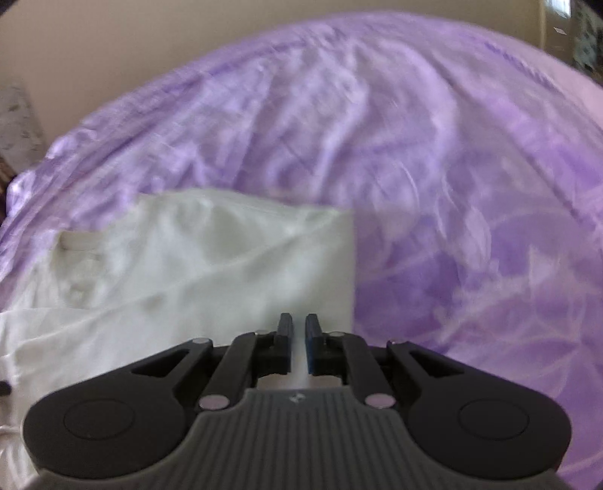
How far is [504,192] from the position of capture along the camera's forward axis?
0.594ft

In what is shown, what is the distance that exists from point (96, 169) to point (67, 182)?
0.081 meters

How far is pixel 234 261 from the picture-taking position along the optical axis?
189mm

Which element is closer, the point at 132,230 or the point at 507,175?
the point at 507,175

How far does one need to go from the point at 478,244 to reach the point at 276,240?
0.474ft

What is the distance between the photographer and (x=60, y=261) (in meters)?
0.267

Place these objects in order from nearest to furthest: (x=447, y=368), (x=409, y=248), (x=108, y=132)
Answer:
(x=447, y=368)
(x=409, y=248)
(x=108, y=132)

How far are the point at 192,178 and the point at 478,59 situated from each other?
1.600 feet

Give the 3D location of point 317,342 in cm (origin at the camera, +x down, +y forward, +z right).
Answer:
(3.2, 9.9, 0.7)

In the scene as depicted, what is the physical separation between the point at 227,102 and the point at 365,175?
0.315 meters

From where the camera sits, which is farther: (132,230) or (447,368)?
(132,230)

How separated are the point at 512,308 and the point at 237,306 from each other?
0.569 feet

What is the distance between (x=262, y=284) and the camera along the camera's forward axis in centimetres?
16.9

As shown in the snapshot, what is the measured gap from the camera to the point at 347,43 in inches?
17.77

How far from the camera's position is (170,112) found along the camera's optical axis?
486mm

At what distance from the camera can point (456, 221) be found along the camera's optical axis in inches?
7.11

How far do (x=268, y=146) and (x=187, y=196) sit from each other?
0.102 metres

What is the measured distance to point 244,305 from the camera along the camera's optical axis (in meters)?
0.165

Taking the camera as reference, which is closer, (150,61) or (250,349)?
(250,349)

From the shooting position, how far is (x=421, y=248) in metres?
0.180

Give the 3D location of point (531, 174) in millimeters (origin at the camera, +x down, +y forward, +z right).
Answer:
(-73, 185, 214)

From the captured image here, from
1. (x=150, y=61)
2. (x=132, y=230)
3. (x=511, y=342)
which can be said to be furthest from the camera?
(x=150, y=61)

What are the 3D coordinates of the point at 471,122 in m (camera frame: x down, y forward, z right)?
(-0.137, 0.229, 0.180)
